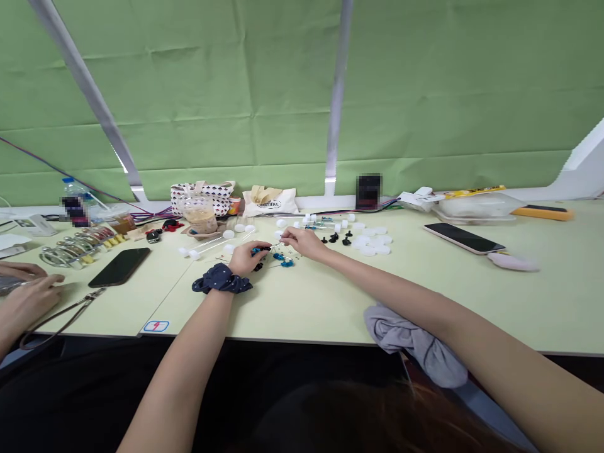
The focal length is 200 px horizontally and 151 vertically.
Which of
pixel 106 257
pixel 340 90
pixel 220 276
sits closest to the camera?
pixel 220 276

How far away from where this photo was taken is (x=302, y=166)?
2.306 feet

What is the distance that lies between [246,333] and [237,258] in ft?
0.560

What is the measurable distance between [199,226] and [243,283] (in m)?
0.293

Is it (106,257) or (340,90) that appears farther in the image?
(340,90)

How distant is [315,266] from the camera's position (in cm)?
46.8

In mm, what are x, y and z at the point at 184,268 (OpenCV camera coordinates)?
(-290, 139, 457)

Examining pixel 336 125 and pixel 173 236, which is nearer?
pixel 173 236

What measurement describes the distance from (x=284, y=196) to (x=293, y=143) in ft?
0.746

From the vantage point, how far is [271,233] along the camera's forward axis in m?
0.616

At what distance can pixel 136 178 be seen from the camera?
2.437ft

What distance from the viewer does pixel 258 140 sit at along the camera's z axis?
64.0 cm

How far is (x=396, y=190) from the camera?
757 millimetres

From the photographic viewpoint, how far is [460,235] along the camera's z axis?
1.965 ft

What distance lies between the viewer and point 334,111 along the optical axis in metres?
0.635

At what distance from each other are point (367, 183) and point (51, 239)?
120.5 centimetres

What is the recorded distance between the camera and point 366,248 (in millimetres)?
533

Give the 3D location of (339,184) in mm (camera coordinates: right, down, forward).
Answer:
(127, -199, 746)

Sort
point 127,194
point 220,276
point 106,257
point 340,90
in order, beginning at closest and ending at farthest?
point 220,276, point 106,257, point 340,90, point 127,194

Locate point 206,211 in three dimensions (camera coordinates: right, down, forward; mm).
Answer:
(-281, -57, 554)

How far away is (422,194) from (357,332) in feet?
2.022

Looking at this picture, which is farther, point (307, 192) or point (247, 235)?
point (307, 192)

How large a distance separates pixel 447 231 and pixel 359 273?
39.4 centimetres
